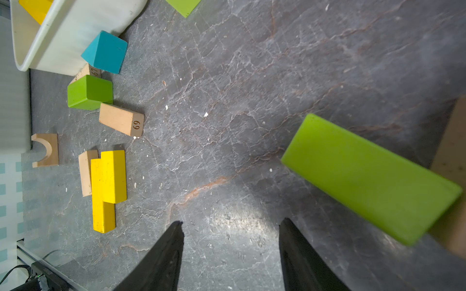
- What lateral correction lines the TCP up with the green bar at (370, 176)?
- 60 mm right, more or less.
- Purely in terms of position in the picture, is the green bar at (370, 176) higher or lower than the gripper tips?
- In the picture, the green bar at (370, 176) appears higher than the gripper tips.
